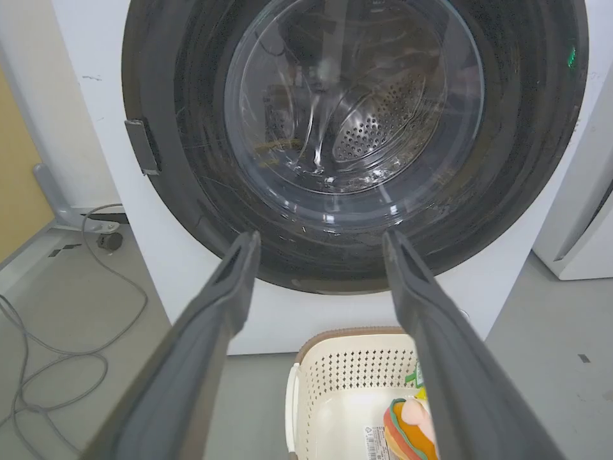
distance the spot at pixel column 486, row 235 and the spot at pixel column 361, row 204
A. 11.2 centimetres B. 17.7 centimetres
B. 17.7 centimetres
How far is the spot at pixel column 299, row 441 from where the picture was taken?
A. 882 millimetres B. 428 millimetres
B. 428 millimetres
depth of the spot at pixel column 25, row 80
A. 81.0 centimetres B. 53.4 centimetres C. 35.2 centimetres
A. 81.0 centimetres
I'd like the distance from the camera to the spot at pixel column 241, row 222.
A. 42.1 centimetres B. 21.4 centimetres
A. 42.1 centimetres
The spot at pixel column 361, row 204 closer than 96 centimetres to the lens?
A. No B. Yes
B. Yes
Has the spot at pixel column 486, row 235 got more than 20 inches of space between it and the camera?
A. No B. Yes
A. No
